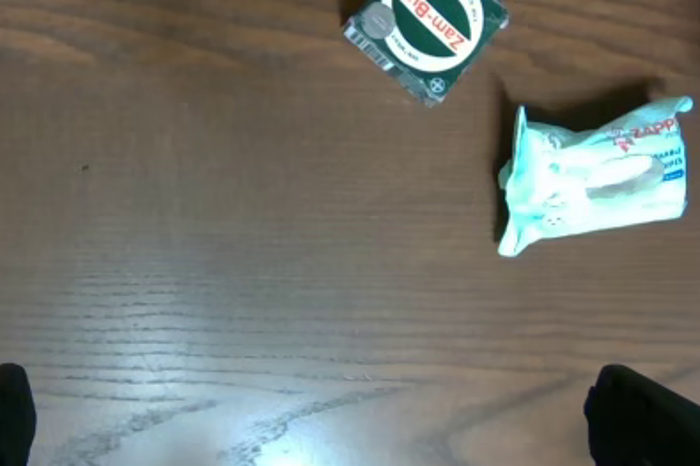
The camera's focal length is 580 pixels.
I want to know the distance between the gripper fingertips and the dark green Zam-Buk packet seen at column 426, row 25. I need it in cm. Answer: 24.4 cm
